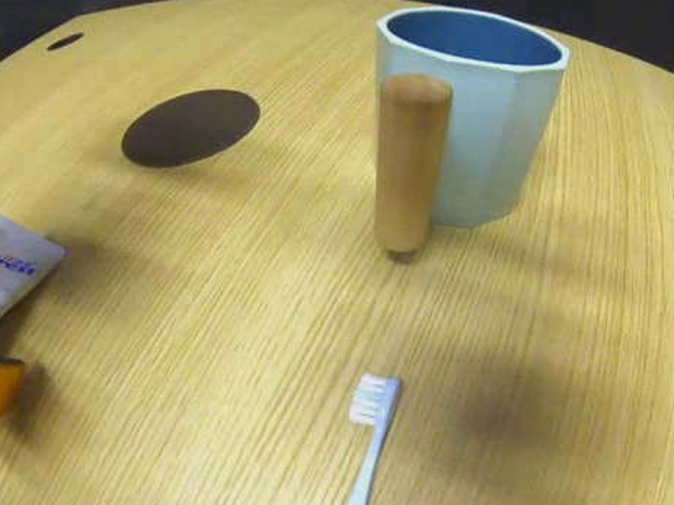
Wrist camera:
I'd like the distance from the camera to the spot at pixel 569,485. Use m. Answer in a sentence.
The distance from the camera to the spot at pixel 569,485 is 0.152 meters.

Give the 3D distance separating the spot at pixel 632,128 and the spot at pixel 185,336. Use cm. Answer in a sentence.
The direct distance between the spot at pixel 632,128 and the spot at pixel 185,336 works out to 34.6 centimeters.

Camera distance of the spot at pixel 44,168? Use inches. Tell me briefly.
The depth of the spot at pixel 44,168 is 11.5 inches.

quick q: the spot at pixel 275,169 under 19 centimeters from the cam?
No

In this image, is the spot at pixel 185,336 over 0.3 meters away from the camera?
No

